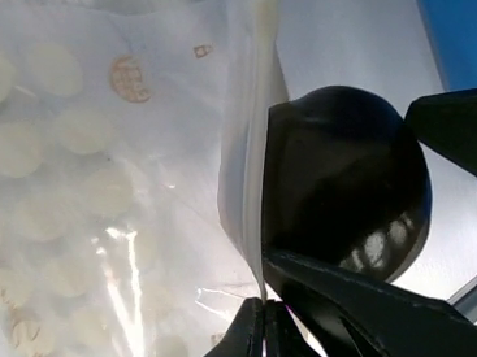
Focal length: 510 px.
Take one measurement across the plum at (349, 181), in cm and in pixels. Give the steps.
Physical size ≈ 4.8 cm
Opposite edges: (265, 172), (431, 190)
Size in pixels = sqrt((431 - 265)^2 + (190 - 172)^2) = 167 px
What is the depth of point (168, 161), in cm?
21.0
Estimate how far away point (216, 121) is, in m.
0.213
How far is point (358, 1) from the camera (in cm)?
22.1
